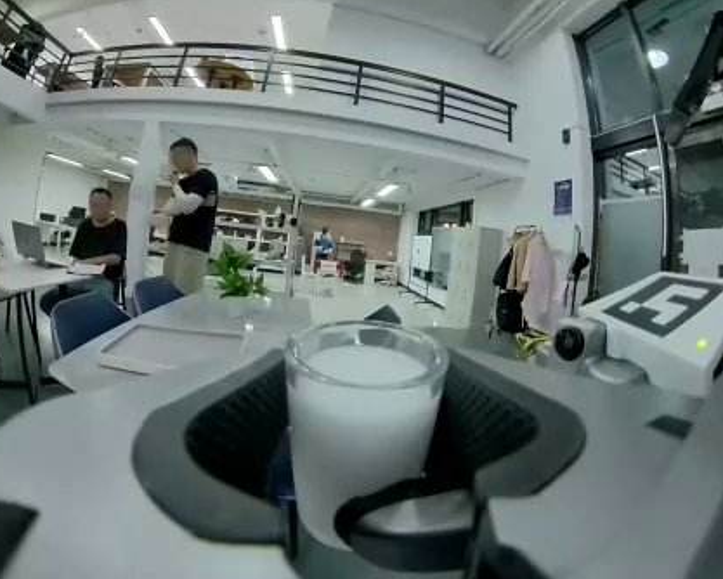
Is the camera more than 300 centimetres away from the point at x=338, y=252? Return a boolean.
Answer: True
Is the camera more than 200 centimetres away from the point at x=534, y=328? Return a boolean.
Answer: True
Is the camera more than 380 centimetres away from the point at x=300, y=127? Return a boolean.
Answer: False
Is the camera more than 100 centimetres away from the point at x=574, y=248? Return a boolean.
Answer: True
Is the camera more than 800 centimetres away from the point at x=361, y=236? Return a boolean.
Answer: False
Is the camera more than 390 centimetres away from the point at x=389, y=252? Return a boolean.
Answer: True
